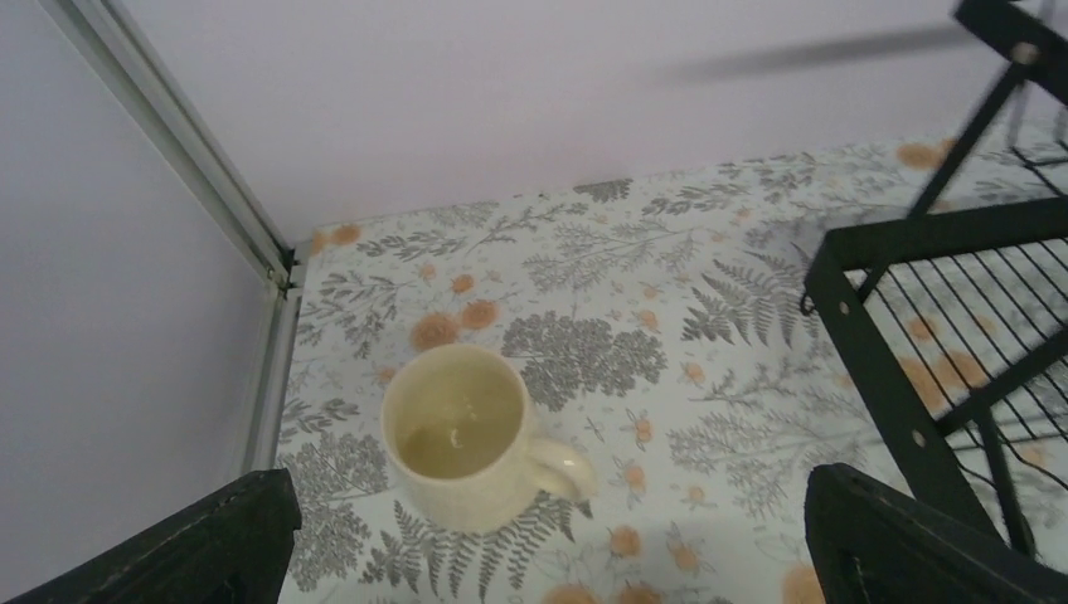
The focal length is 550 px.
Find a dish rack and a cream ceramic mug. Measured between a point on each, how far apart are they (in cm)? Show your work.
Dish rack: pixel (936, 288), depth ≈ 43.7 cm
Cream ceramic mug: pixel (472, 453), depth ≈ 39.0 cm
Gap across the image ≈ 38.8 cm
Depth gap = 43.7 - 39.0 = 4.7 cm
Total distance = sqrt(gap across the image^2 + depth gap^2) = sqrt(38.8^2 + 4.7^2) = 39.1 cm
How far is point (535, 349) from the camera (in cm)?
44.0
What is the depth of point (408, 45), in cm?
41.4
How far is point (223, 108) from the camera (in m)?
0.44
